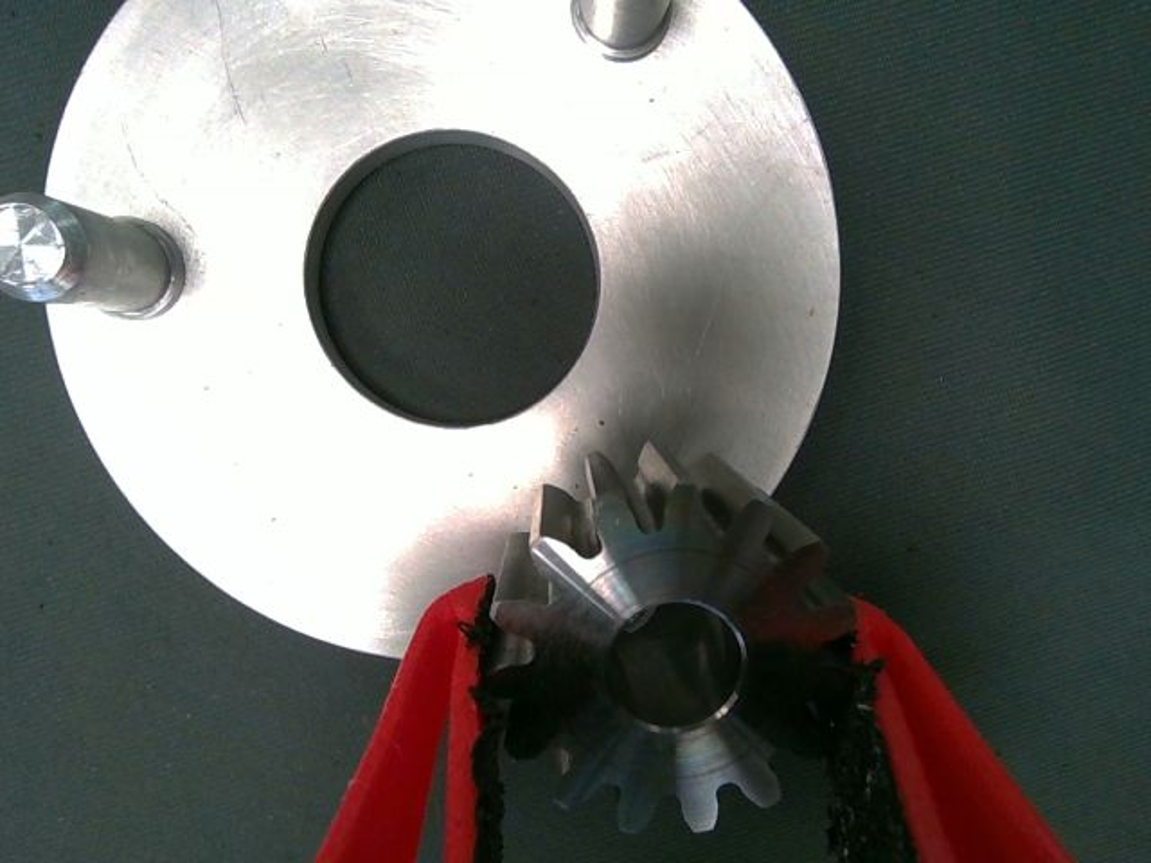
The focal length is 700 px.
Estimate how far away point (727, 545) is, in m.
0.081
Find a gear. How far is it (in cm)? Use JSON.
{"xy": [673, 621], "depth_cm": 8.1}
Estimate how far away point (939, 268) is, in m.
0.131
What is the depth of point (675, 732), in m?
0.079
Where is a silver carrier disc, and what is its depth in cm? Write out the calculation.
Position in the image: (222, 117)
Endpoints: (53, 328), (833, 328)
Apparent size = 833 - 53 = 780 px
True size ~ 13.2 cm
Depth = focal length * true size / apparent size = 700 * 13.2 / 780 = 11.8 cm
